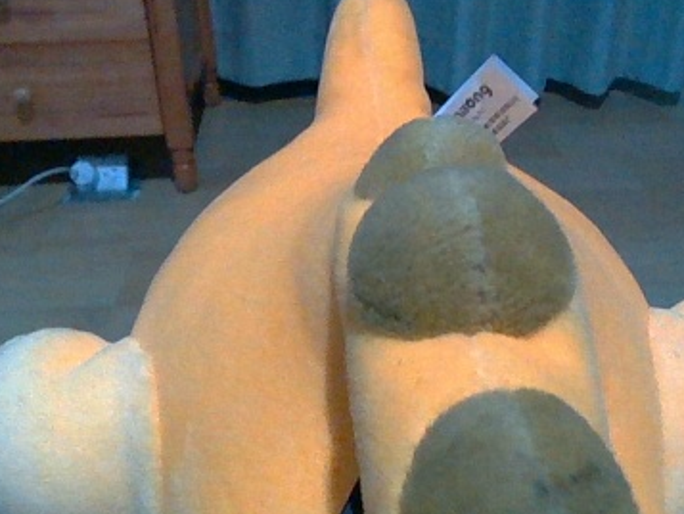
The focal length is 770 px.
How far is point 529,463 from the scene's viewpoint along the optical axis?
6.3 cm

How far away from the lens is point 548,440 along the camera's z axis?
65mm

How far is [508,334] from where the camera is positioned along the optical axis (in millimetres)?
72

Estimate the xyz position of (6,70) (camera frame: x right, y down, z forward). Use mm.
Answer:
(-507, -284, 1171)

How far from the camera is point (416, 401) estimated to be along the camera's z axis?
7.1cm

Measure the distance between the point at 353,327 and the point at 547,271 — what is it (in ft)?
0.067

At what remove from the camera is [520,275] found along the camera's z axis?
72mm

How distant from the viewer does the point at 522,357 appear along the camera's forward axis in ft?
0.234

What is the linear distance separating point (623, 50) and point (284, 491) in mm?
1500

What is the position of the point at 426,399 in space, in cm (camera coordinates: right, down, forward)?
(0.8, 1.3, 7.1)

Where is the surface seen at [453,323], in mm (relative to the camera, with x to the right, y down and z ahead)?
(11, 6, 72)

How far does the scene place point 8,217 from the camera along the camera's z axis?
1171 millimetres

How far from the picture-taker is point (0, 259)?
1082 millimetres

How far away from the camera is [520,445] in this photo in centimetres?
6.4
